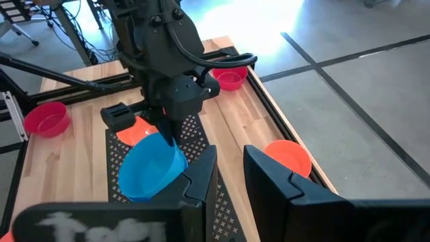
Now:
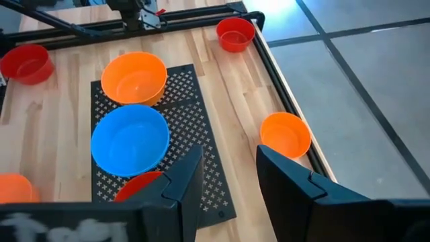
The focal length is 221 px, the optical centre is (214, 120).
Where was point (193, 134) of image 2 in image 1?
hidden
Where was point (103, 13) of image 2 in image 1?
[112, 68]
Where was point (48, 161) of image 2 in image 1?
hidden
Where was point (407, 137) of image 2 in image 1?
[416, 153]
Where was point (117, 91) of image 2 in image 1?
[129, 135]
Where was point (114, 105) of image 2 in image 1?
[127, 148]
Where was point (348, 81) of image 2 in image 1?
[345, 104]
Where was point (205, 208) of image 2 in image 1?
[216, 236]
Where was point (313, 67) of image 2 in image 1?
[310, 95]
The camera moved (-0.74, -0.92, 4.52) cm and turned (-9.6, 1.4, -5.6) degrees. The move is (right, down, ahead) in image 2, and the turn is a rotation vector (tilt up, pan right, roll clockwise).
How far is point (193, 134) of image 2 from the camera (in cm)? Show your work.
Same point in image 1: hidden, so can't triangulate
Depth by eye ~ 40.6 cm
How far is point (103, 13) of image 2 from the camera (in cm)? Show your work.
Same point in image 1: (112, 68)
Lens distortion: small
Corrected for the turn = (112, 68) rotated by (9.6, -1.4, 5.6) degrees = (107, 15)
Shift in x = 107 - 103 = 4 px, too small to triangulate
Depth by eye ~ 75.1 cm
